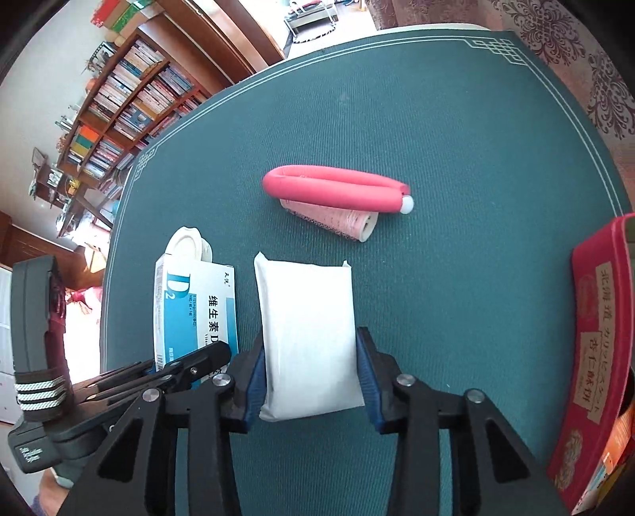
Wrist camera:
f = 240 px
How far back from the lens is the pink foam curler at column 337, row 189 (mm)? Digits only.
139

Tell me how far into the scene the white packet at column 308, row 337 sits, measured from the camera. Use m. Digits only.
0.105

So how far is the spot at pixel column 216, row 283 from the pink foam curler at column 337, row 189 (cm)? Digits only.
11.8

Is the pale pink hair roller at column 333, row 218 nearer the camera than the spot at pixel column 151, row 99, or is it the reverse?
pale pink hair roller at column 333, row 218

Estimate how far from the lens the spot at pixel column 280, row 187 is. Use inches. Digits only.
6.2

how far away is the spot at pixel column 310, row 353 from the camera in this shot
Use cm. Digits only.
10.3

